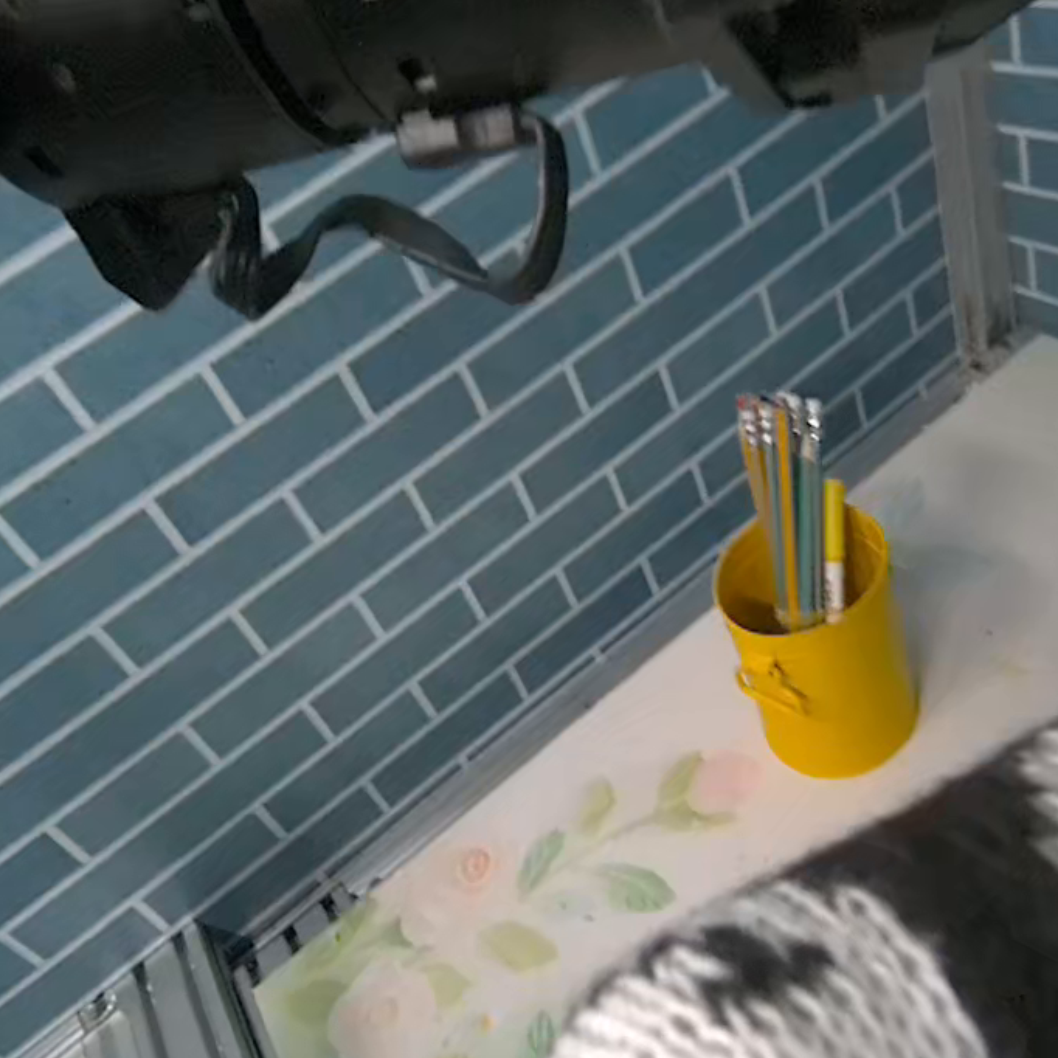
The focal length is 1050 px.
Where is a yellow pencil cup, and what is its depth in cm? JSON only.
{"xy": [826, 678], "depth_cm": 55.4}
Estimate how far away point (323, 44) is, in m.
0.132
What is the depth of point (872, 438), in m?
0.784
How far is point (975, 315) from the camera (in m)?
0.797
